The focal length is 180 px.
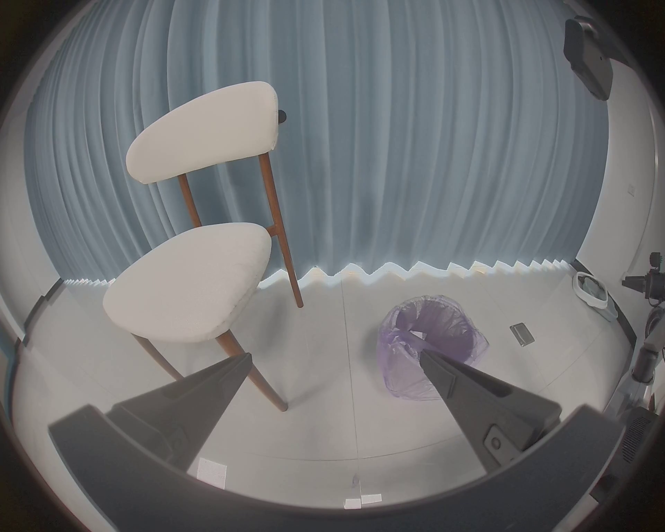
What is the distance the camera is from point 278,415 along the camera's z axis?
428mm

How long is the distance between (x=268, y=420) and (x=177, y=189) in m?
0.855

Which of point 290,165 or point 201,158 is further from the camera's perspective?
point 290,165

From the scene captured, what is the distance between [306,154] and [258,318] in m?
0.688

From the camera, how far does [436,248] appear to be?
856 mm

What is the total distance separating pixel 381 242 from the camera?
2.761 feet

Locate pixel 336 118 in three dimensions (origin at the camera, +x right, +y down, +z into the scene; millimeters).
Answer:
(17, -505, 508)

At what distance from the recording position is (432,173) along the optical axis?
0.599m

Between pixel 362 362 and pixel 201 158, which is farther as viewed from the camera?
pixel 362 362

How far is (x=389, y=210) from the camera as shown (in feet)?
2.496

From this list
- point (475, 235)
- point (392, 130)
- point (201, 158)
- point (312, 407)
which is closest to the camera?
point (201, 158)

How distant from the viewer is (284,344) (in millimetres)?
636

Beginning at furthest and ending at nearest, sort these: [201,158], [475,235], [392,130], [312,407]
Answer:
[475,235], [392,130], [312,407], [201,158]

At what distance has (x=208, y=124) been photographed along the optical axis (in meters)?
0.298

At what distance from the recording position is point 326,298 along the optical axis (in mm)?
836

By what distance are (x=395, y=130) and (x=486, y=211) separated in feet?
1.991

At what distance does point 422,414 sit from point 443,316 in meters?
0.313

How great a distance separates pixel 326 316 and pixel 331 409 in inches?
14.69

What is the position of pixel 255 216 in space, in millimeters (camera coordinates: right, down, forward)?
(-316, -206, 696)

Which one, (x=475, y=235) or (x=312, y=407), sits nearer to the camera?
(x=312, y=407)

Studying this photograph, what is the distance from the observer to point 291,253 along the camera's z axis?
802mm

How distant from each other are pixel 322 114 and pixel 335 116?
4.8cm

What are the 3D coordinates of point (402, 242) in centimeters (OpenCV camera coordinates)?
(34.0, -11.4, 82.8)
